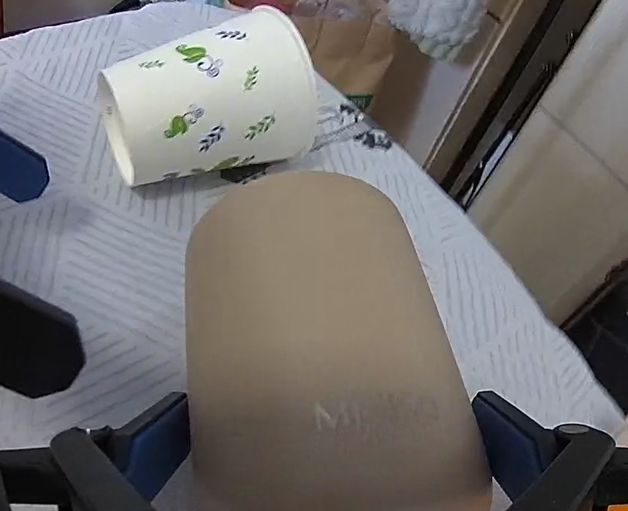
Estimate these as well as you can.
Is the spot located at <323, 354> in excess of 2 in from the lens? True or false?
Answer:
true
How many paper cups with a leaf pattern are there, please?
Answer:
There is one paper cup with a leaf pattern.
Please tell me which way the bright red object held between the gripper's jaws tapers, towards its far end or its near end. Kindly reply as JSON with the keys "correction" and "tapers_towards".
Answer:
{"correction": "The object held between the jaws is tan, not bright red.", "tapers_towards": "far end"}
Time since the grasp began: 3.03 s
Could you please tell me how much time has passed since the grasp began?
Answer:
3.03 s have passed since the grasp began.
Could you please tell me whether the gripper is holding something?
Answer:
Yes, the gripper is holding a tan object with rounded corners.
